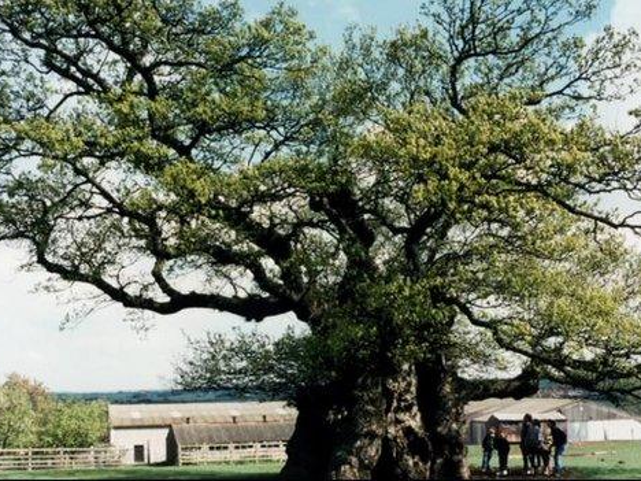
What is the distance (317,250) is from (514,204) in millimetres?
9105

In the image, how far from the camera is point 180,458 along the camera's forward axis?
2803 inches

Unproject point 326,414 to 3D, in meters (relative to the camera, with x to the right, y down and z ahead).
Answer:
(0.21, 5.98, 30.84)

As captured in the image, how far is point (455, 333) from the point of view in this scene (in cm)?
2965

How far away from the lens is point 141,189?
27305 mm

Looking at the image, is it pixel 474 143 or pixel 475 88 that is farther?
pixel 475 88

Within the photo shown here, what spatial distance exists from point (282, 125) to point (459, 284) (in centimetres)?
829

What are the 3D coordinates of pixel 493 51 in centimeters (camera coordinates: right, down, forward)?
(600, -655, 3105)

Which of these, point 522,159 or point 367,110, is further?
point 367,110

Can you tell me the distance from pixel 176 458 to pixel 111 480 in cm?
5002

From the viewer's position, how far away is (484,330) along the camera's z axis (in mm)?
28242

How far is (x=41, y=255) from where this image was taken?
96.1 feet

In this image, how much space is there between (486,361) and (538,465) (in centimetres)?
472

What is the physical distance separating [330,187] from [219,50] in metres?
5.78

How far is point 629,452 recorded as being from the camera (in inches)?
1940

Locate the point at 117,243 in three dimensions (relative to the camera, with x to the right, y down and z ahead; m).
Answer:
(-7.12, 0.10, 31.42)

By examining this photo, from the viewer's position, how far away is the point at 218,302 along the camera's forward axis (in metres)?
31.8

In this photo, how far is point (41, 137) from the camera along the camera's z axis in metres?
25.7

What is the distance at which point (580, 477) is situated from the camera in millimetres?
29503

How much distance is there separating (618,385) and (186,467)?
1959 cm

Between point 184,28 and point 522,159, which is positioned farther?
point 184,28
